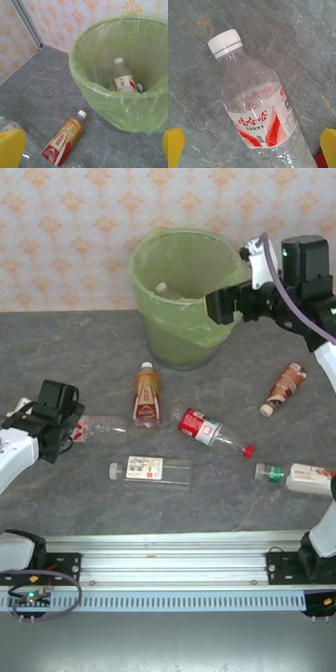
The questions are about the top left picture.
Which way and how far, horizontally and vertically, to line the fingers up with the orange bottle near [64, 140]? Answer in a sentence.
You point straight at the orange bottle near [64, 140] after moving 9.0 cm to the left and 26.6 cm down.
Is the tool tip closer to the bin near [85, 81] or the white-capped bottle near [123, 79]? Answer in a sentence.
Of the bin near [85, 81] and the white-capped bottle near [123, 79], the one with less distance to the fingertips is the bin.
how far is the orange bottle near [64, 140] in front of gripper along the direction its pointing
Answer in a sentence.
Only counting the approach direction, the orange bottle near [64, 140] is forward of the fingertip plane by 23.5 cm.
